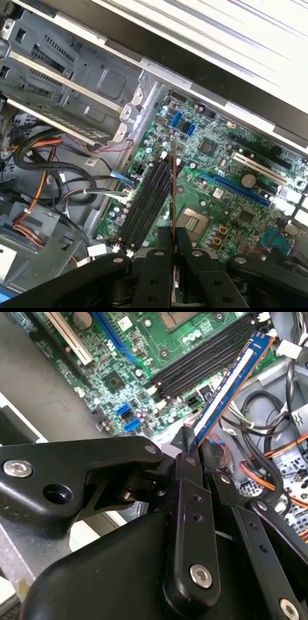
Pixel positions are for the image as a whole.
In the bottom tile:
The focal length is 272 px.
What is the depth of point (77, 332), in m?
0.309
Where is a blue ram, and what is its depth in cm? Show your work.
Position in the image: (231, 384)
Edge pixels: (195, 436), (265, 333)
Apparent size = √((265 - 195)² + (436 - 333)²) = 125 px
True size ≈ 6.4 cm
Distance = focal length · true size / apparent size = 272 · 6.4 / 125 = 13.9 cm
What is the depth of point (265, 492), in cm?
36.3
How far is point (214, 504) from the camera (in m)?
0.109
